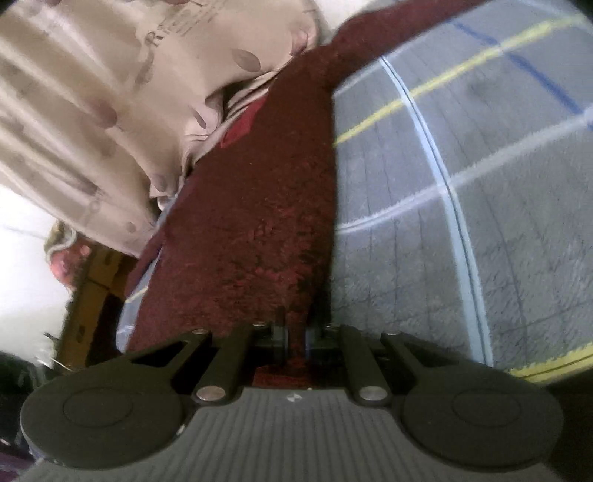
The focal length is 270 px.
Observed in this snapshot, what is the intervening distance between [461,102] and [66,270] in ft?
5.30

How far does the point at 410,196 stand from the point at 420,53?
196mm

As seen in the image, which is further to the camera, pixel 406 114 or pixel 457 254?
pixel 406 114

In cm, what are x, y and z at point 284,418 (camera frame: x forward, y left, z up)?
(4.8, 0.2, -3.5)

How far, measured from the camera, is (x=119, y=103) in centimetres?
58.8

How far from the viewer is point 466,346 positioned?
96mm

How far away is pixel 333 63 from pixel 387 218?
271 millimetres

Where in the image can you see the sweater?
(252, 208)

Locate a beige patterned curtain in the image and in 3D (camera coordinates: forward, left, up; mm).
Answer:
(93, 93), at (524, 551, 429)

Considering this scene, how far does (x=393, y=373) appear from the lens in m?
0.07

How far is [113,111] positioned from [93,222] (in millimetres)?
774

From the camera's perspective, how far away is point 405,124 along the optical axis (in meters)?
0.19

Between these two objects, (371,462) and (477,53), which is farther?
(477,53)

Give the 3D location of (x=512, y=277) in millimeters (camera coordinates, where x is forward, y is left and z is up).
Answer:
(92, -97, -13)

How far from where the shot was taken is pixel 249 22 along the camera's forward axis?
1.501 ft

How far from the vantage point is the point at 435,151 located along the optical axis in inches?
6.16

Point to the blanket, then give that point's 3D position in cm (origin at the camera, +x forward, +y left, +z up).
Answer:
[463, 185], at (13.1, -9.7, 3.5)

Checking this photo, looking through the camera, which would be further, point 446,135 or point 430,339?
point 446,135

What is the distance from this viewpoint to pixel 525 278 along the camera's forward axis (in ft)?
0.28

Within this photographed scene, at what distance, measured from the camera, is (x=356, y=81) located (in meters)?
0.29
